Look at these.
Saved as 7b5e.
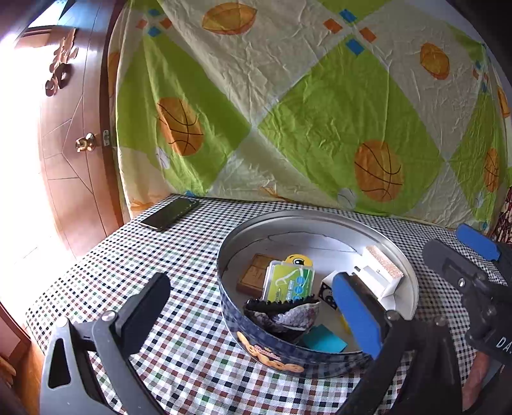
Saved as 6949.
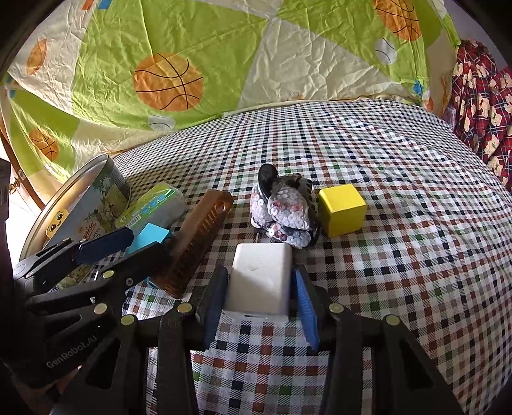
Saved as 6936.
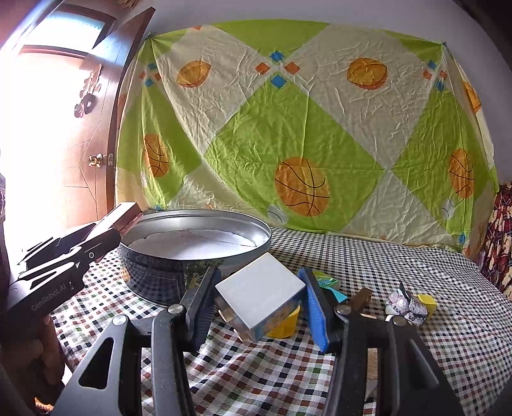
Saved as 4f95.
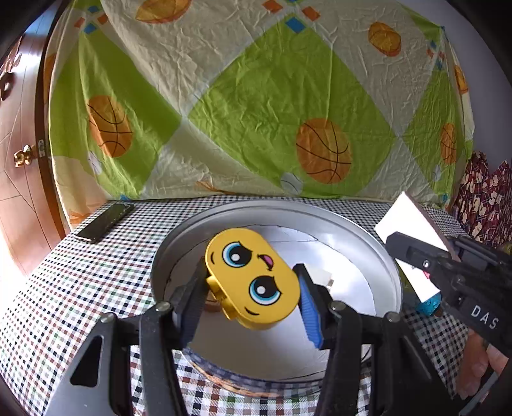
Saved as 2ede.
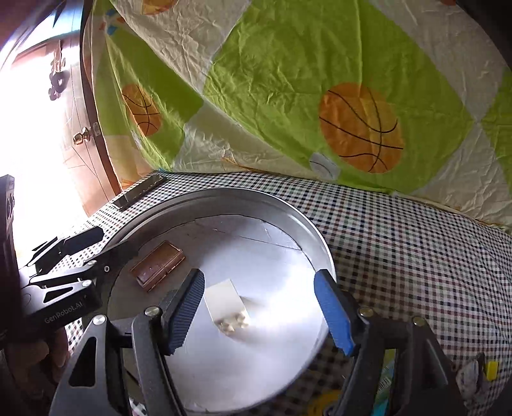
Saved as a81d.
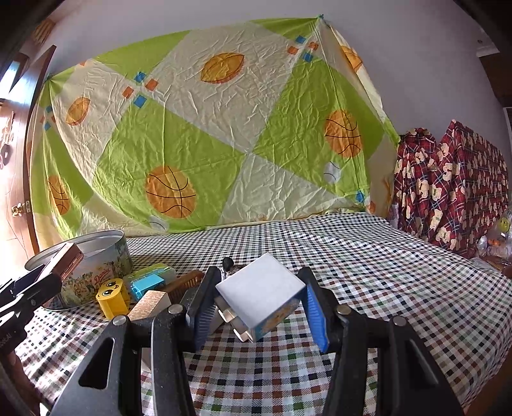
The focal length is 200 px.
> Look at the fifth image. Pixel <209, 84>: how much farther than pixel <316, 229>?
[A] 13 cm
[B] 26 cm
[A] 13 cm
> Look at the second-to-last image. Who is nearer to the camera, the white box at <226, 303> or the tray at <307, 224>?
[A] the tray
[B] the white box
[B] the white box
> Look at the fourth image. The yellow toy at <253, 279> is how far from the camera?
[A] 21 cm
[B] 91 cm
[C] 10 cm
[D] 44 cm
[C] 10 cm
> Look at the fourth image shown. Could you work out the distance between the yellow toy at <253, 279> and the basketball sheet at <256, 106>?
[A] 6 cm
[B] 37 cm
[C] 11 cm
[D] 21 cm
[B] 37 cm
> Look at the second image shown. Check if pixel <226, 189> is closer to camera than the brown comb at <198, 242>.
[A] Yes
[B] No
[B] No
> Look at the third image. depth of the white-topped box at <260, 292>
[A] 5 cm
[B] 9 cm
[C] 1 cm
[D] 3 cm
[B] 9 cm
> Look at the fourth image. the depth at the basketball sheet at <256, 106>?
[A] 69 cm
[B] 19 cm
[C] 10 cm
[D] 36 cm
[D] 36 cm
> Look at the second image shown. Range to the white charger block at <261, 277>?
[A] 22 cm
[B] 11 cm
[B] 11 cm
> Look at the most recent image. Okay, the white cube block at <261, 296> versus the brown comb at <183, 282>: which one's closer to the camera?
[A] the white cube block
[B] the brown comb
[A] the white cube block
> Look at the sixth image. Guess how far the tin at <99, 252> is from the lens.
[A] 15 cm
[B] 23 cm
[B] 23 cm
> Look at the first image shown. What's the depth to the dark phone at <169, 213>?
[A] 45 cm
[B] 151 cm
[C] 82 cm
[A] 45 cm
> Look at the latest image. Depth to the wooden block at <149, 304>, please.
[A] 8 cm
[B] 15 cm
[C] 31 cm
[B] 15 cm
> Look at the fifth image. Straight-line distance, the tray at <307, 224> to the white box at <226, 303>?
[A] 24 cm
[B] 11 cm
[B] 11 cm
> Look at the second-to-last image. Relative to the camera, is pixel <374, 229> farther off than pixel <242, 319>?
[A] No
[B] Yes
[B] Yes
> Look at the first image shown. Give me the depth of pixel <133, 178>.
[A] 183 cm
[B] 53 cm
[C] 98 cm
[B] 53 cm
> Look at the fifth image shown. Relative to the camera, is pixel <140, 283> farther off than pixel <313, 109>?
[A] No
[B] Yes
[A] No
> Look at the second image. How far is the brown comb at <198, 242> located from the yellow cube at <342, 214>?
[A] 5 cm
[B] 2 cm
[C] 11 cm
[C] 11 cm
